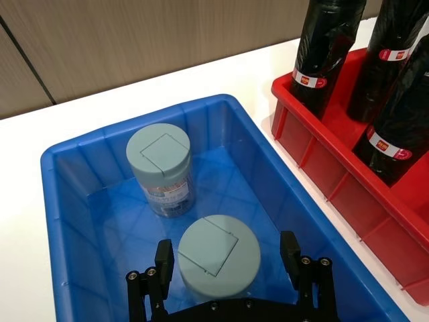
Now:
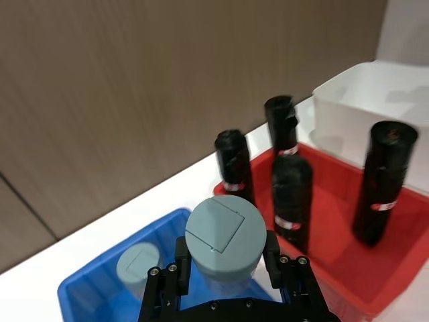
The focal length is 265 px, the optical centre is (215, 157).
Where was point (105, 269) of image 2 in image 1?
[109, 146]
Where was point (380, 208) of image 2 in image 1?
out of view
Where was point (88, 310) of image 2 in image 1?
[81, 192]
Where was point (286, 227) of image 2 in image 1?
[387, 153]
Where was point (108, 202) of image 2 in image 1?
[124, 72]
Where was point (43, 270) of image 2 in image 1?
[33, 133]
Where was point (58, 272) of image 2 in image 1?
[51, 139]
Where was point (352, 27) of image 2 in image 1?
out of view
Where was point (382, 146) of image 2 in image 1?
out of view
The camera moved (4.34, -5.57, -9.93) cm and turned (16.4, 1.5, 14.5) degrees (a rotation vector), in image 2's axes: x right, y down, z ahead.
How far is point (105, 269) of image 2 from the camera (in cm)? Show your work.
Same point in image 1: (109, 146)
Lens distortion: small
Corrected for the turn = (109, 146) rotated by (-16.4, -1.5, -14.5) degrees = (106, 253)
Shift in y = 253 - 269 = -16 px
Pixels from centre = 253 - 157 = 96 px
Depth = (focal length * move down - pixels from centre * move ahead) / shift = (265 * (-5.57) - 96 * (-9.93)) / (-16) = (-1476.05 - (-953.28)) / (-16) = -522.77 / (-16) = 32.7 cm
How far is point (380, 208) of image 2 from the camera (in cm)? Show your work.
Same point in image 1: out of view, so can't triangulate
Depth ~ 30.8 cm
